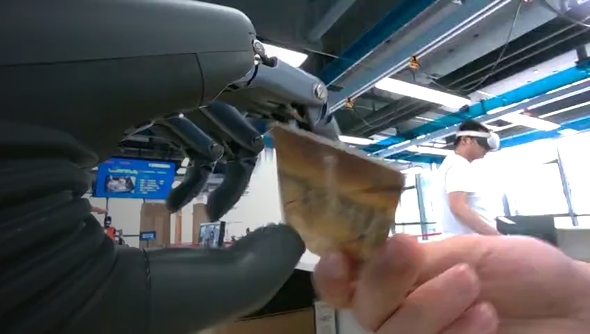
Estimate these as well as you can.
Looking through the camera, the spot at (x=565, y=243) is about 1.98 meters away.
